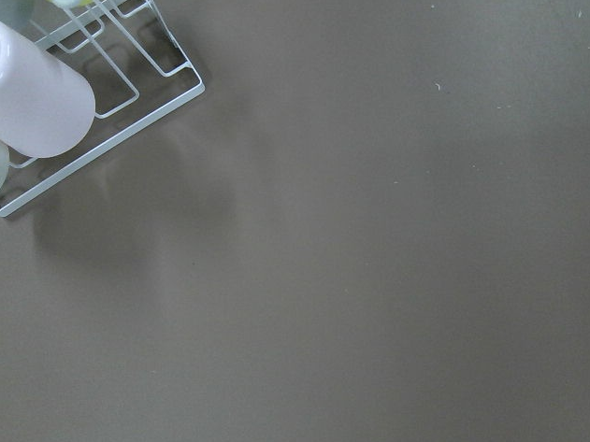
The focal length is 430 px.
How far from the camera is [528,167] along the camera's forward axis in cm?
40.4

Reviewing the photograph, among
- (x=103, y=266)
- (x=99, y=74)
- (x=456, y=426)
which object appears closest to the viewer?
(x=456, y=426)

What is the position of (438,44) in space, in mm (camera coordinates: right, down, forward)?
(140, -173, 426)

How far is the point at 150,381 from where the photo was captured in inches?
15.06

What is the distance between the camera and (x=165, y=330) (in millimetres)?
389

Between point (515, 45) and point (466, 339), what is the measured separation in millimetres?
287

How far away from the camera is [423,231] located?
0.397 m

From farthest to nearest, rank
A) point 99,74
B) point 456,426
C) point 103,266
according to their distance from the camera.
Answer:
1. point 99,74
2. point 103,266
3. point 456,426

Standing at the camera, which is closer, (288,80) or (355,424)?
(355,424)

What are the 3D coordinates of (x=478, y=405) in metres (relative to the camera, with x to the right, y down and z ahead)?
(0.158, 0.159, 0.373)

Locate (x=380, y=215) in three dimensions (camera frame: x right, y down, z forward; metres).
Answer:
(0.078, -0.005, 0.401)

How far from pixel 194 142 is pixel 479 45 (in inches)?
11.54

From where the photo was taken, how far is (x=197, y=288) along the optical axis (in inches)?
15.54

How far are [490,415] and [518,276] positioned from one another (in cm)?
12.3

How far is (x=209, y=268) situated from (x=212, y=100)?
16.2 cm

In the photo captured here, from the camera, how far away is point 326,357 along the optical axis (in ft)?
1.253

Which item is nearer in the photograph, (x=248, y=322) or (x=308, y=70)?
(x=248, y=322)

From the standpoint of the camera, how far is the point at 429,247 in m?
0.395

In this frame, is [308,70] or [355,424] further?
[308,70]

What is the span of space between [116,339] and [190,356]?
0.225 feet

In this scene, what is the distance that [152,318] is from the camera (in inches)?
15.41

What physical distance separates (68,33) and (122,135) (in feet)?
0.402

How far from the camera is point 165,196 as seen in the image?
1.341ft
